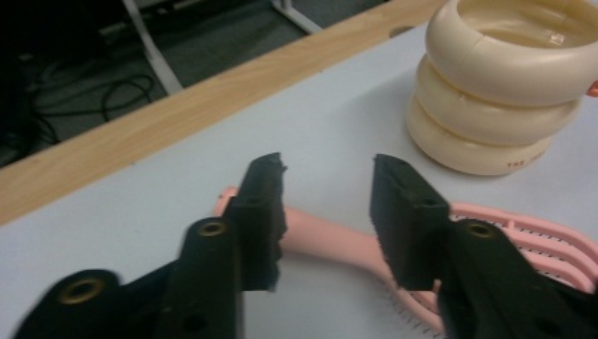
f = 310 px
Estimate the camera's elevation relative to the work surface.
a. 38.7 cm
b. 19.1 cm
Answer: b. 19.1 cm
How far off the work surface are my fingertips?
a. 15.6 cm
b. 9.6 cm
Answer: b. 9.6 cm
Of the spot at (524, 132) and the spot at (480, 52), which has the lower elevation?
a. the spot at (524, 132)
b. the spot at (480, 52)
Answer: a. the spot at (524, 132)
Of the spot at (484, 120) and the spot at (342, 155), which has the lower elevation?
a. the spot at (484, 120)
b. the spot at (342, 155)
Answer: b. the spot at (342, 155)
